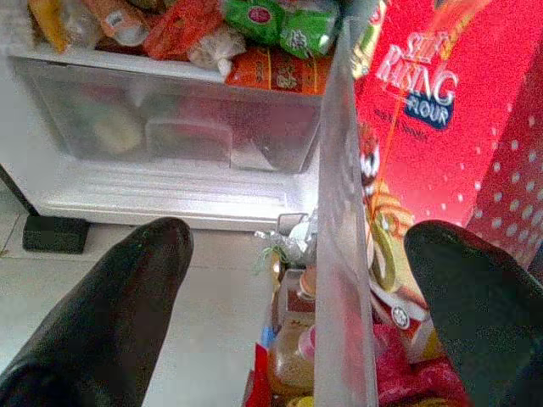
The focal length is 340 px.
[request] Along the viewing direction, how far away is pixel <134, 257>?
[reply] 7.2 cm.
[request] Along the viewing direction, how far away is pixel <439, 290>?
[reply] 8.7 cm.
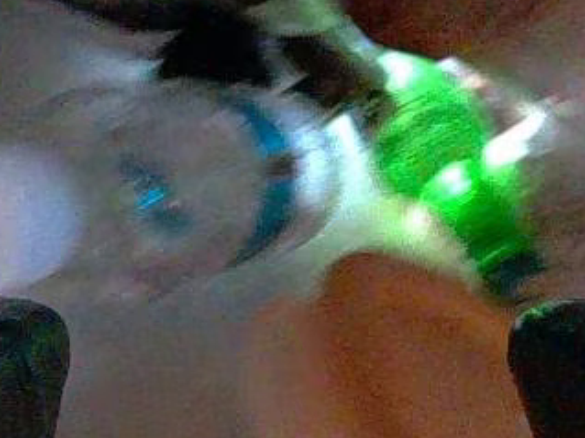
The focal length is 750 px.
[request] Along the viewing direction, how far away is pixel <237, 26>?
[reply] 29.2 cm.
[request] Along the viewing direction, how far away is pixel <257, 246>?
[reply] 20.8 cm.
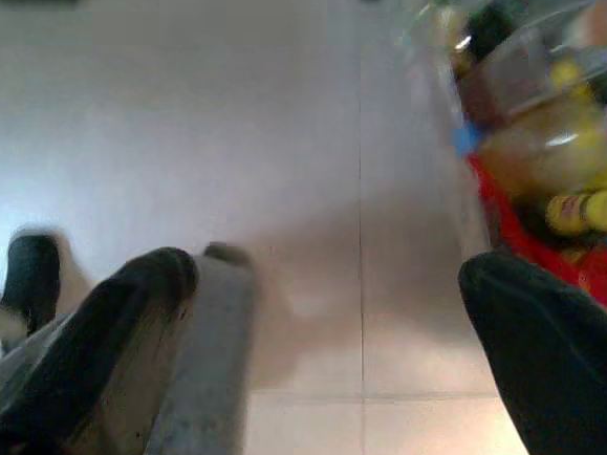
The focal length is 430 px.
[request] Along the viewing direction, how far away is pixel <262, 262>?
[reply] 64.1 cm.
[request] Along the viewing direction, how far away is pixel <132, 365>?
[reply] 6.7 cm.
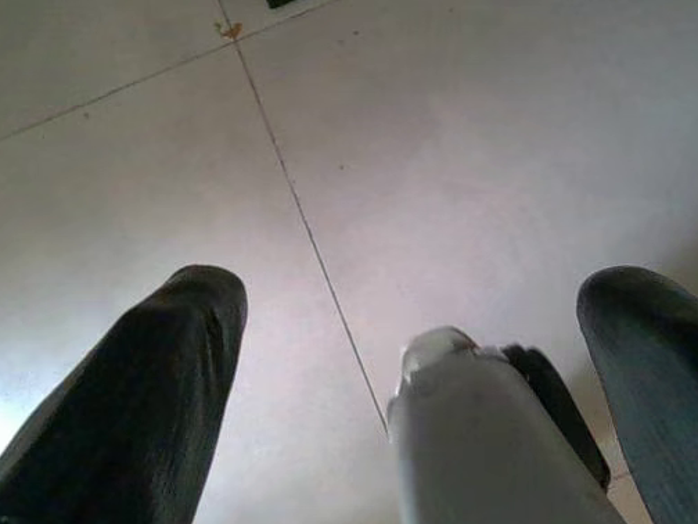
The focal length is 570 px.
[request] Along the viewing direction, how far away is pixel <423, 124>?
[reply] 59.2 cm.
[request] Along the viewing direction, how far away is pixel <500, 222>?
[reply] 58.3 cm.
